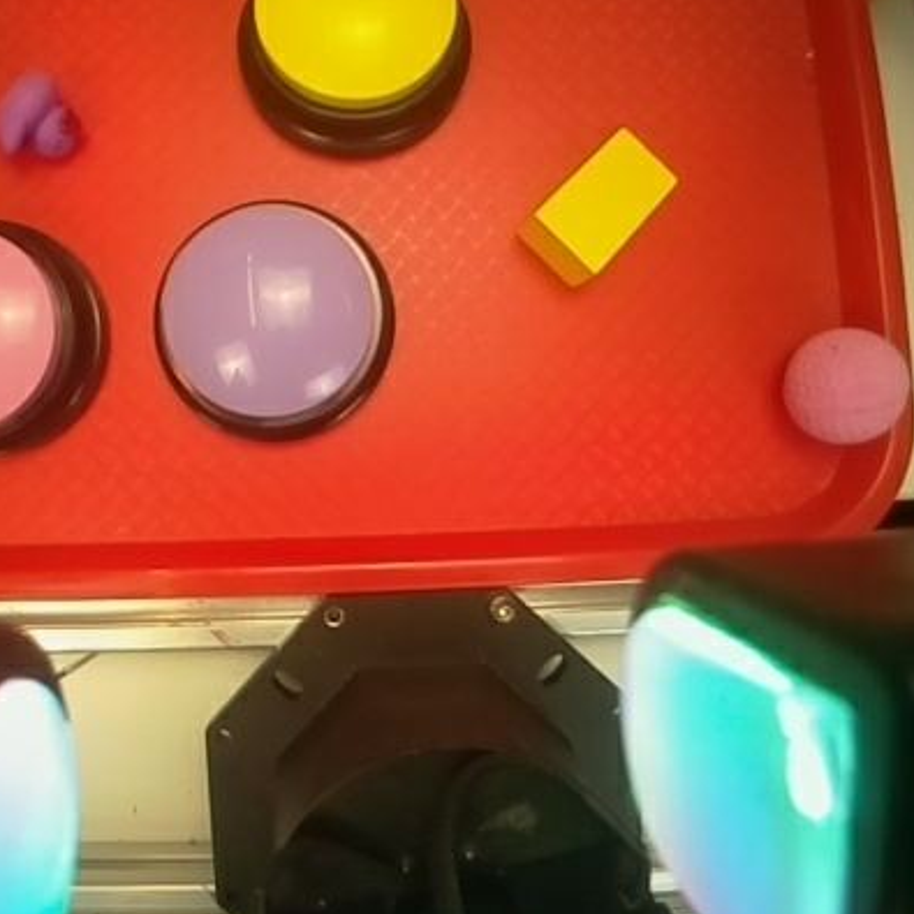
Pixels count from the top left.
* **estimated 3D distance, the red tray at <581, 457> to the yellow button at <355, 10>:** 0.174 m
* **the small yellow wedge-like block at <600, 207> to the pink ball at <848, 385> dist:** 0.104 m
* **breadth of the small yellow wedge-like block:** 0.030 m
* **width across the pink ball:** 0.041 m
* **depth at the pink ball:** 0.254 m
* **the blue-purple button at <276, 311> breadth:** 0.074 m
